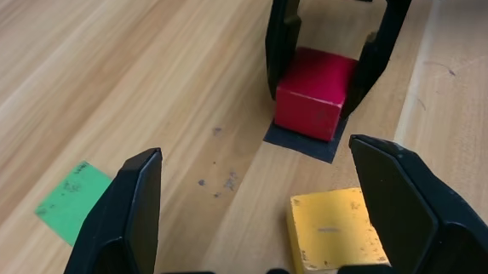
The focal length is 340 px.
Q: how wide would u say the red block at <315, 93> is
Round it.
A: Around 4 centimetres
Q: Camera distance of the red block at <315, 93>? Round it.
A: Around 21 centimetres
